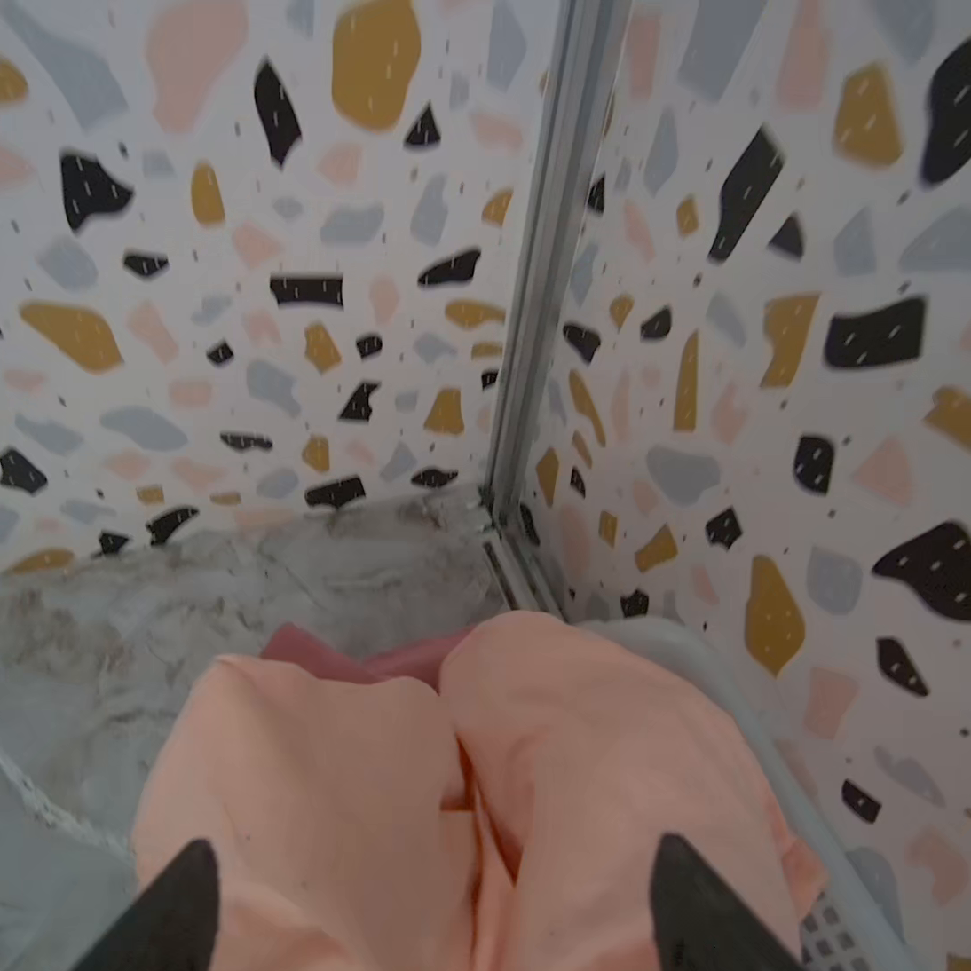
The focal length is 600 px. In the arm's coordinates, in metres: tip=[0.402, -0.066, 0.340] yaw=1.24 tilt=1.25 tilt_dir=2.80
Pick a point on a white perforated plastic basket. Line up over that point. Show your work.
White perforated plastic basket: at (860, 963)
Going straight down, the gripper lands: below the picture
Offset right in the picture ≈ 0.221 m
Offset up in the picture ≈ 0.034 m
Picture right, in the arm's axes = (cos(yaw), sin(yaw)) = (cos(1.24), sin(1.24)) = (0.325, 0.946)
Picture up, in the arm's axes = (-sin(yaw), cos(yaw)) = (-0.946, 0.325)
Move = offset right * picture right + offset up * picture up = 0.221 * (0.325, 0.946) + 0.034 * (-0.946, 0.325) = (0.040, 0.220) m
New position = tip + move = (0.402, -0.066) + (0.040, 0.220) = (0.442, 0.154) m
Distance to move = sqrt(0.040^2 + 0.220^2) = 0.224 m
Already lined up (within 0.02 m)? 0.224 >= 0.02, so no
